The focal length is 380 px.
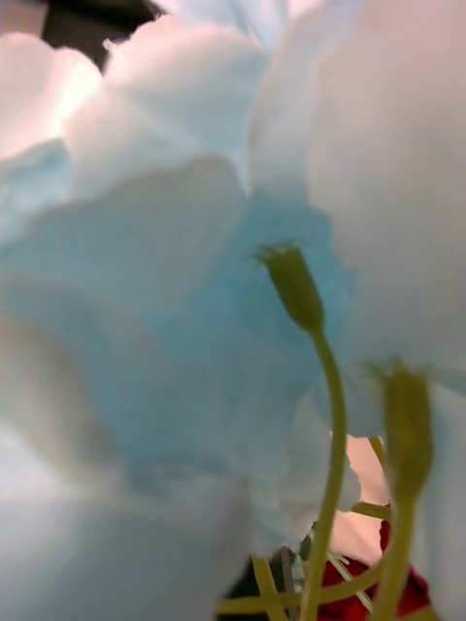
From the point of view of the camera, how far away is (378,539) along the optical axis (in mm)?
319

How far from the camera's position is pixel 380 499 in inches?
12.13
